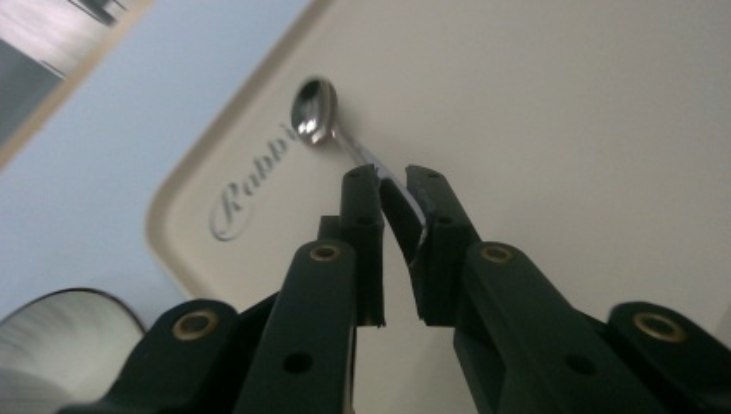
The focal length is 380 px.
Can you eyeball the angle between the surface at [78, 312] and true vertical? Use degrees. 45°
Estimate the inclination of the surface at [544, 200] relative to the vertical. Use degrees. 89°
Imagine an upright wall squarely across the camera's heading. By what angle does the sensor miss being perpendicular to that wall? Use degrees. 32°
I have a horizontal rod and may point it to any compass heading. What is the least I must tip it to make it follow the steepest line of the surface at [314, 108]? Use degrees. 20°
